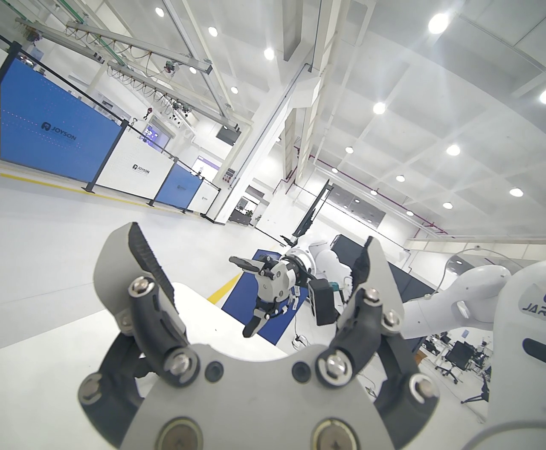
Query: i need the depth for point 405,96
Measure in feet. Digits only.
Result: 14.0
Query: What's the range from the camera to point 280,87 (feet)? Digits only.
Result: 16.5
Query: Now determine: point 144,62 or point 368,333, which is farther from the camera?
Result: point 144,62
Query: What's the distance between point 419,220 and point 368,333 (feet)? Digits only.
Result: 31.2
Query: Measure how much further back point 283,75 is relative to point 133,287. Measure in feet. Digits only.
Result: 16.0
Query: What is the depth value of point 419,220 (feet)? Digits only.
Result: 24.6
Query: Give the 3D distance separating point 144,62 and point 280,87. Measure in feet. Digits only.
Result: 12.7
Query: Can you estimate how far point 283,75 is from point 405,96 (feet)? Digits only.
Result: 9.5
